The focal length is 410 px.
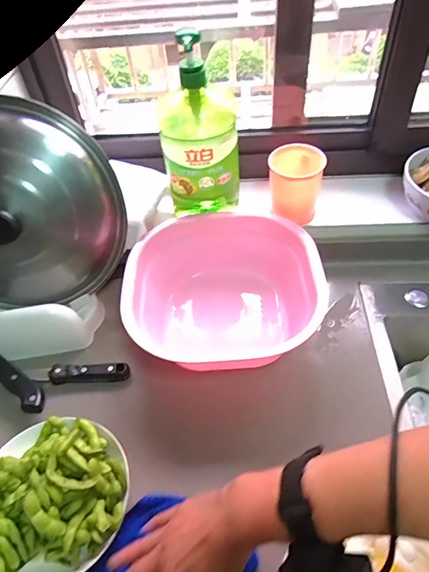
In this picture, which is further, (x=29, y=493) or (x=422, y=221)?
(x=422, y=221)

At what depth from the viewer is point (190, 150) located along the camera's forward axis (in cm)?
57.3

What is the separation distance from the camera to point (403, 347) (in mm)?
718

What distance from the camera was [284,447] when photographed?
1.675 feet

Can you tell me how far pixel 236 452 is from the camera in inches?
20.42

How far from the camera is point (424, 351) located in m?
0.707

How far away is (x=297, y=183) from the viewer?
24.44 inches

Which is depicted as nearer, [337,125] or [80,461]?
[80,461]

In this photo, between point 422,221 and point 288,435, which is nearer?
point 288,435

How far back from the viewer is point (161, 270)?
637 mm

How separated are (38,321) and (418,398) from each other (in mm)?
579

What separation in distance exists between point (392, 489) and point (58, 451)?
0.344m

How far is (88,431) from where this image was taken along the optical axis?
0.493 m

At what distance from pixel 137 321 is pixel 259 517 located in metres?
0.281

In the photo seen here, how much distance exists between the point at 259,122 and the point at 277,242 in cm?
59.9

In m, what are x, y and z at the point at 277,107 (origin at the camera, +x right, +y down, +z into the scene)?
(0.109, -0.309, 0.708)

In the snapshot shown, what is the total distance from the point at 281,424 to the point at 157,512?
180mm

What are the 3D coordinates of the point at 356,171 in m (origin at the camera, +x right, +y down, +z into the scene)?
(0.253, -0.203, 0.726)

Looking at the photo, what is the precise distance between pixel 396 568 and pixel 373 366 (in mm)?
240

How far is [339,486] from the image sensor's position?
31.5 centimetres

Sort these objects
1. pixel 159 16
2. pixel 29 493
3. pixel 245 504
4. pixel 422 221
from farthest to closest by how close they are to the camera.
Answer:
1. pixel 159 16
2. pixel 422 221
3. pixel 29 493
4. pixel 245 504

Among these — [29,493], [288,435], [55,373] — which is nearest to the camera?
[29,493]

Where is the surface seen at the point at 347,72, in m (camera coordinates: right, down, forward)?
(0.395, -0.636, 1.215)
